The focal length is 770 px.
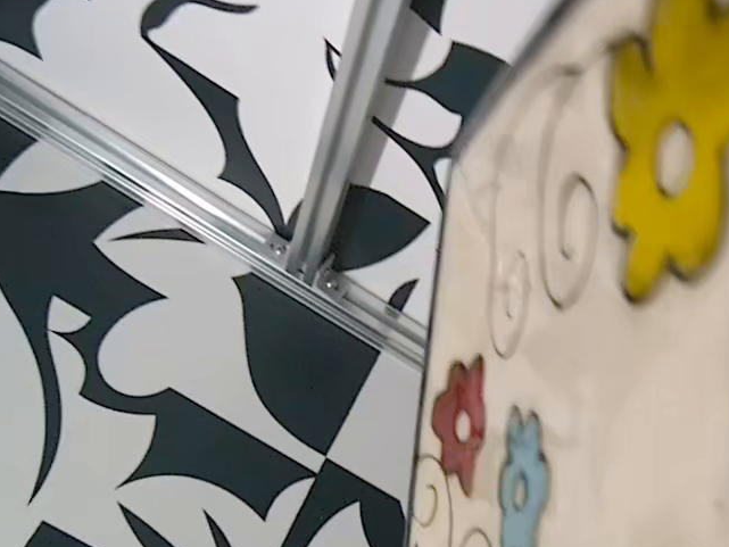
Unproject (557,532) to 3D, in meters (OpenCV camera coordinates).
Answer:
(0.033, 0.042, 0.123)

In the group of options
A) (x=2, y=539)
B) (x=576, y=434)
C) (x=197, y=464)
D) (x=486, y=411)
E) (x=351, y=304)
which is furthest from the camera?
(x=351, y=304)

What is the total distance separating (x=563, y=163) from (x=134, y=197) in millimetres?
736

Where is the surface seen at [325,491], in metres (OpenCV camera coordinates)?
(-0.033, 0.197, 0.729)

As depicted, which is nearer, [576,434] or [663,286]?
[663,286]

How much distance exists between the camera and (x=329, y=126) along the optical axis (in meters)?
0.636

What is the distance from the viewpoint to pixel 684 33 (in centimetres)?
10.1

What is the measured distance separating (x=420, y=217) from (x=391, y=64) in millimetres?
142

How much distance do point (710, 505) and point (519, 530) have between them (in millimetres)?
73

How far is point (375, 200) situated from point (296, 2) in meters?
0.172

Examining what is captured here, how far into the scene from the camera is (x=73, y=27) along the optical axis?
751mm

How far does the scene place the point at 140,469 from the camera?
70.1 cm

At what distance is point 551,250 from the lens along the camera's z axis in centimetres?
14.6

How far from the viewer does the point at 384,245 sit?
2.475ft

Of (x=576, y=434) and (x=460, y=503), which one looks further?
(x=460, y=503)

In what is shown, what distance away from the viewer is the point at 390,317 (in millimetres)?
813

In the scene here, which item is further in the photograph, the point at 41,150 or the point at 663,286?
the point at 41,150

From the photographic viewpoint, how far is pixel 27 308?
0.749 meters

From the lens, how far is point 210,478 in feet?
2.328

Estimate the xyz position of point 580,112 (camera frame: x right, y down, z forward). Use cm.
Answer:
(3.9, -2.7, 13.8)

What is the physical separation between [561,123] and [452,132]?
48.3 centimetres

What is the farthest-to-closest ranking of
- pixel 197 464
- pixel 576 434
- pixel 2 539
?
1. pixel 197 464
2. pixel 2 539
3. pixel 576 434

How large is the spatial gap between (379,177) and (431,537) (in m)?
0.499
